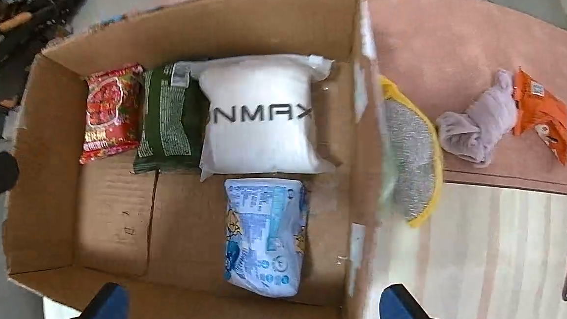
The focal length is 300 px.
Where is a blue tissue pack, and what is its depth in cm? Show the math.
Position in the image: (265, 239)
Edge pixels: (265, 296), (266, 178)
Size in pixels = √((266 − 265)² + (296 − 178)²) = 118 px
Real size ≈ 9.4 cm
Distance = focal length × real size / size in pixels = 300 × 9.4 / 118 = 23.9 cm
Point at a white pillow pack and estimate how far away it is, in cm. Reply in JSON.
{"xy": [260, 111], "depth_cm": 22.6}
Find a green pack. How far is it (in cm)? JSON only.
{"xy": [170, 116], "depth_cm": 26.8}
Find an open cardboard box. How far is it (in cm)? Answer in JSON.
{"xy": [49, 160], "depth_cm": 28.9}
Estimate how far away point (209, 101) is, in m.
0.241
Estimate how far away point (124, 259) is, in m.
0.310
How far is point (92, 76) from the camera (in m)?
0.309
